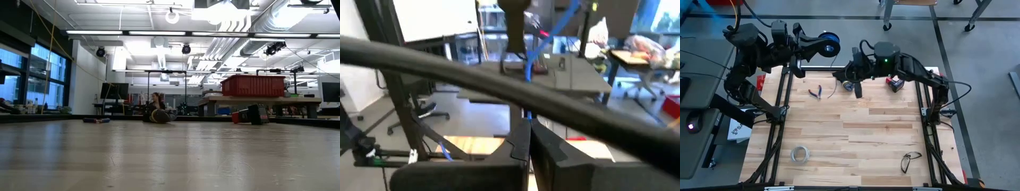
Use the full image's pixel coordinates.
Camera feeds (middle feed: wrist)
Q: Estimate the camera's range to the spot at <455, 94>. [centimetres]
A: 279.3 cm.
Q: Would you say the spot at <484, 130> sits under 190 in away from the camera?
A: Yes.
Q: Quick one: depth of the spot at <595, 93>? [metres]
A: 0.817 m.
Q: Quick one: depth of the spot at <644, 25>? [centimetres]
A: 299.8 cm.
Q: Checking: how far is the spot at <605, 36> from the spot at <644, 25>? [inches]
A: 39.8 in.
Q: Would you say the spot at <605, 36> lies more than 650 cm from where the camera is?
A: No.
